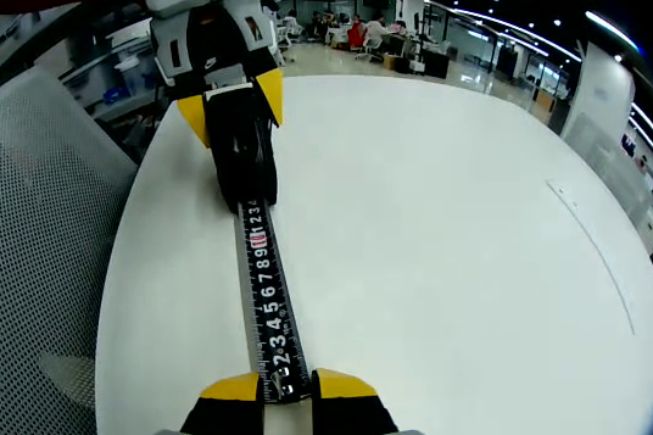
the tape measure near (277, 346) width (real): 0.023 m.
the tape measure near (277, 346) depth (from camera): 0.121 m.
